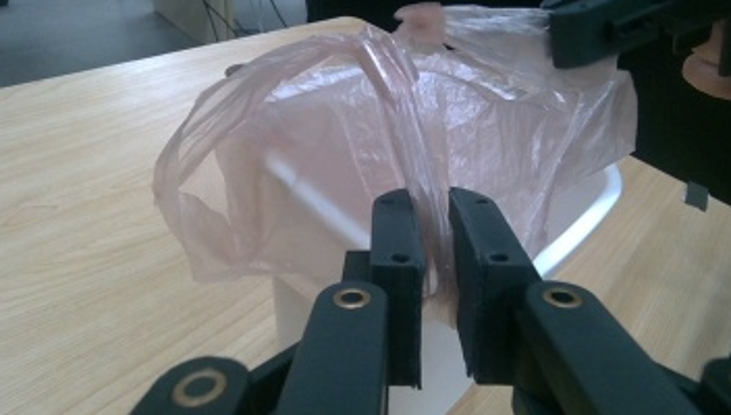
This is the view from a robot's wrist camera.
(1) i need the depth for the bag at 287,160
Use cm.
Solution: 15.9 cm.
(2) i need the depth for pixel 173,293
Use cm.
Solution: 29.0 cm.
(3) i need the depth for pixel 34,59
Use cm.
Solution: 153.9 cm.
